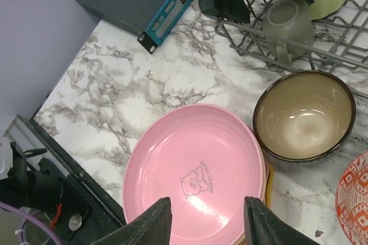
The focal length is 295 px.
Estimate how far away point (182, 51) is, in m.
0.526
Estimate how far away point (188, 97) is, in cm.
48.6
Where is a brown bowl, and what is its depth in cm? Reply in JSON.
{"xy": [304, 118], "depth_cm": 37.4}
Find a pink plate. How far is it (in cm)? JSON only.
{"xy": [196, 182], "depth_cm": 37.5}
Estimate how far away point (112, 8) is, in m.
0.593
